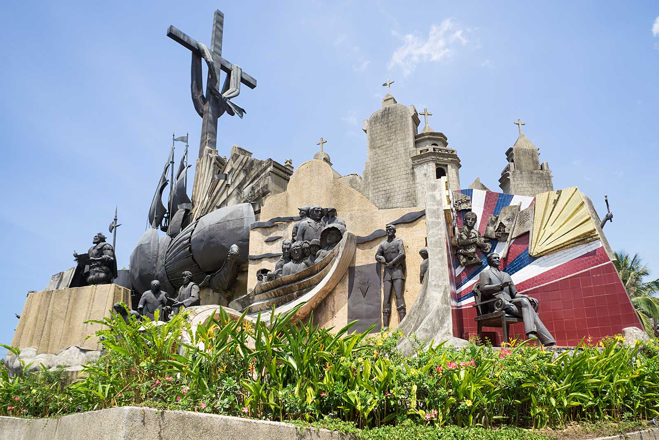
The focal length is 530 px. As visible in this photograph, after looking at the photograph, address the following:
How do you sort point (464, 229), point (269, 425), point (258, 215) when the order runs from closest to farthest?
point (269, 425), point (464, 229), point (258, 215)

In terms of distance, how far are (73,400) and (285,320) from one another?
84.3 inches

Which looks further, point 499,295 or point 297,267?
point 297,267

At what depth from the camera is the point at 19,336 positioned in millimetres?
11984

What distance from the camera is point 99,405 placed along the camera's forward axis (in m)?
4.49

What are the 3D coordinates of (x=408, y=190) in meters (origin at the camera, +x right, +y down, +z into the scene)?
(3.73, -1.38, 25.08)

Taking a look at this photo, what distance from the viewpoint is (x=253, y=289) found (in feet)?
34.6

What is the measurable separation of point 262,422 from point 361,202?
739 centimetres

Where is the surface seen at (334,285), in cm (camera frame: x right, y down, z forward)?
(9, 122, 987)

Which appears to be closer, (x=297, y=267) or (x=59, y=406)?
(x=59, y=406)

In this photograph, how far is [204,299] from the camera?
1270cm

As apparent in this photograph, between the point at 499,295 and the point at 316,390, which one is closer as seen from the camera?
the point at 316,390

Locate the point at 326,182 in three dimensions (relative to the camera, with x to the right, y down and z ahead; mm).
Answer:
(-59, -828, 11766)

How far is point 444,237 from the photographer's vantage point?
8.54 m

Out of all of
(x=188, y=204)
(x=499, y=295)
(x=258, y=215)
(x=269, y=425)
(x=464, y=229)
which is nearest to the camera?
(x=269, y=425)

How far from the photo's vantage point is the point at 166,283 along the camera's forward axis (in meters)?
14.4

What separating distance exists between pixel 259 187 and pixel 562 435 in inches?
436

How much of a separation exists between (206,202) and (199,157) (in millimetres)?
4631

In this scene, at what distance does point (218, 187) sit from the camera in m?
16.4

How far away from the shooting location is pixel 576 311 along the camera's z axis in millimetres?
8688

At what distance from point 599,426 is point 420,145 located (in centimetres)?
2391

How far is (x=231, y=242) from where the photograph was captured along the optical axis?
1280 centimetres

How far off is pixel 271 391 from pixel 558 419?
2691mm
